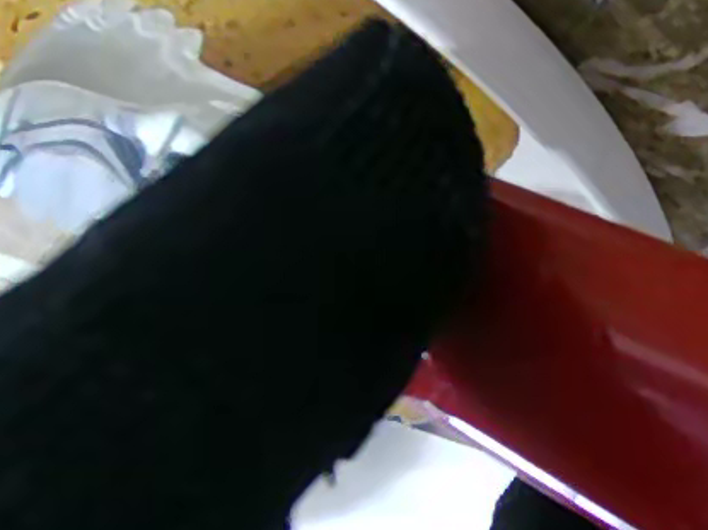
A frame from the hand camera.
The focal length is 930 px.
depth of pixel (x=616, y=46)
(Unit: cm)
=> 18.9 cm
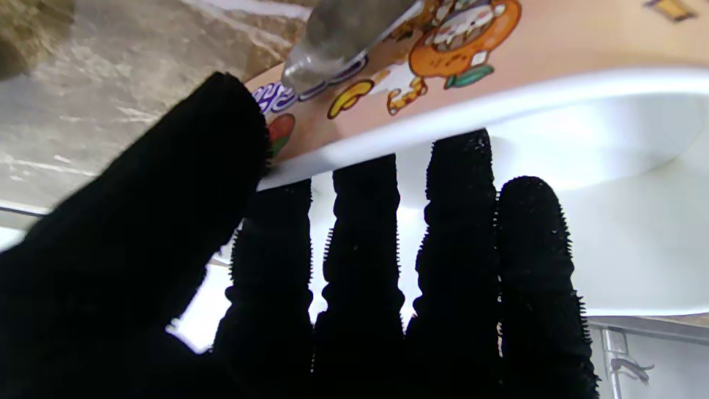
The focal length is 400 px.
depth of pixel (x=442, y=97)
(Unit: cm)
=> 7.9 cm
